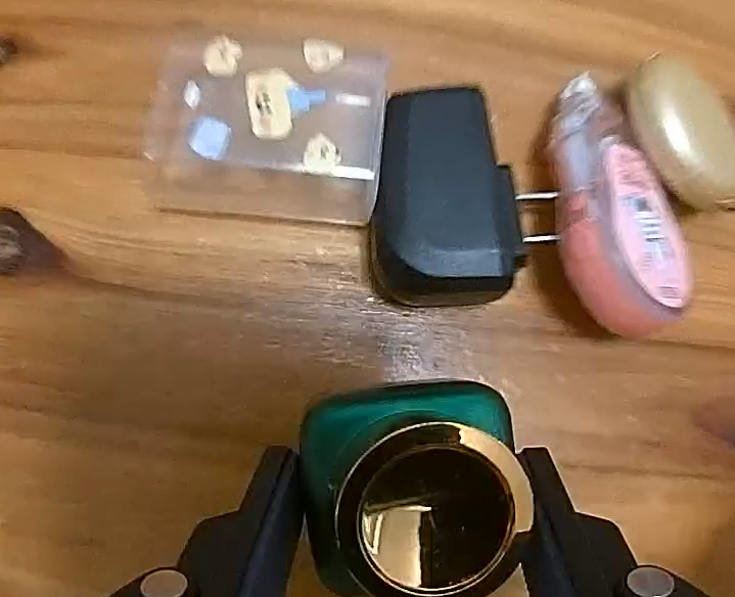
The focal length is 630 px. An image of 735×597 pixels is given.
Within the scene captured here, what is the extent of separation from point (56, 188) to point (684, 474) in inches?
8.29

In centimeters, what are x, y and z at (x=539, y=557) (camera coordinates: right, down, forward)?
(2.8, 4.3, 9.4)

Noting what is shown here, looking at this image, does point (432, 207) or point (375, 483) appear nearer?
point (375, 483)

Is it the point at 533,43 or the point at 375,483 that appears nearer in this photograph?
the point at 375,483

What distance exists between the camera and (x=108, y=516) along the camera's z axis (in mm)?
155

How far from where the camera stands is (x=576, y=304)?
17.9 cm

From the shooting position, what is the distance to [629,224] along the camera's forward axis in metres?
0.153

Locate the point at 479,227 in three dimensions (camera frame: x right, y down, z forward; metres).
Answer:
(0.028, -0.018, 0.155)

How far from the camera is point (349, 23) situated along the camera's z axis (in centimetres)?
18.8

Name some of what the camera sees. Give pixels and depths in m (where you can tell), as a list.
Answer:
- gold cap (422, 510): 0.100 m
- black charger (437, 192): 0.156 m
- clear sticker box (273, 126)
- pink tape dispenser (622, 225): 0.151 m
- gold compact (688, 131): 0.166 m

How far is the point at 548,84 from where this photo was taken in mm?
191

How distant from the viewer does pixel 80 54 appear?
177 millimetres

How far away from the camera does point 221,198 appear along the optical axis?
16.2 centimetres

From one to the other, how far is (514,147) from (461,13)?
5.1 cm

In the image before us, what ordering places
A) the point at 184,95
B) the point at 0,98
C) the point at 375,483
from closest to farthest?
the point at 375,483 < the point at 184,95 < the point at 0,98

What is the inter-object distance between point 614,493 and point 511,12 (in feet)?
0.524

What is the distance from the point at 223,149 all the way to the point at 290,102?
0.021m

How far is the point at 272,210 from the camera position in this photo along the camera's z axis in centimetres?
16.6
